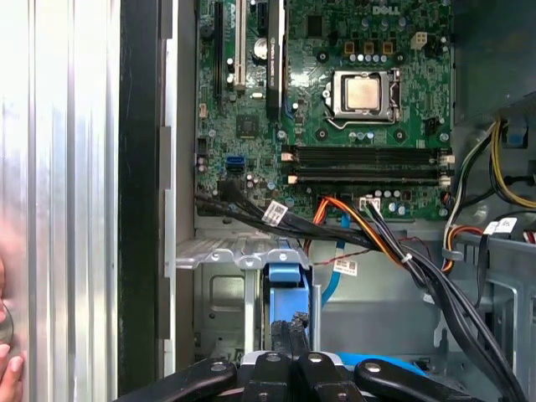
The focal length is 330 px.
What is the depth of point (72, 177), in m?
0.33
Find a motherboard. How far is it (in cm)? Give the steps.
Pixel: (324, 94)
Edges: (198, 110), (450, 110)
Size in the image = 450 - 198 = 252 px
Physical size ~ 24.2 cm
Depth = focal length * physical size / size in the image = 330 * 24.2 / 252 = 31.7 cm
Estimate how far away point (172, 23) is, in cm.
16.7
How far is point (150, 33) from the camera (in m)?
0.16
